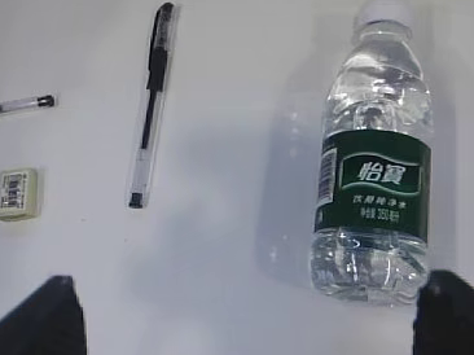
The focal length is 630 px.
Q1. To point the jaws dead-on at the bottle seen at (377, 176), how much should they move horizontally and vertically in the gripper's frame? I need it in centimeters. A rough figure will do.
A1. 7 cm to the right, 7 cm down.

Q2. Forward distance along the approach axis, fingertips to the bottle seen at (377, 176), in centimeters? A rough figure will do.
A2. 19 cm.

